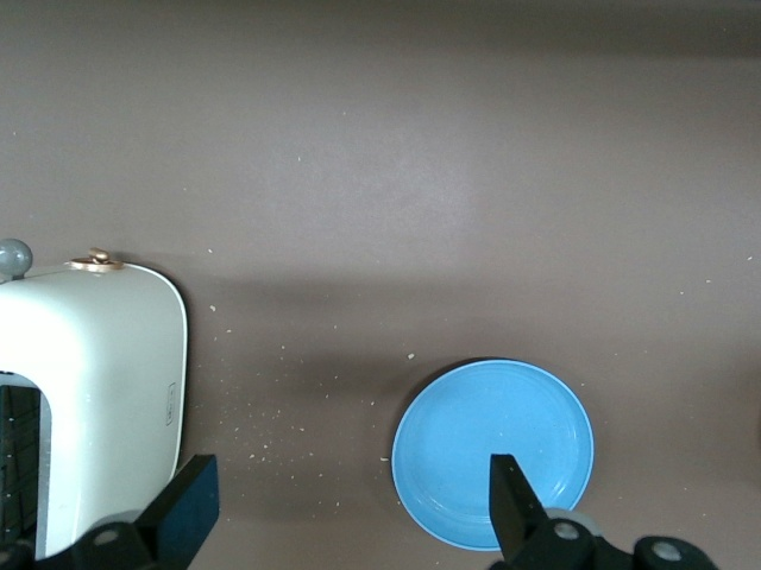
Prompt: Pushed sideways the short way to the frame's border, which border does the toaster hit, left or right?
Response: Left.

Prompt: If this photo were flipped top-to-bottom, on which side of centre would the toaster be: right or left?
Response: Left.

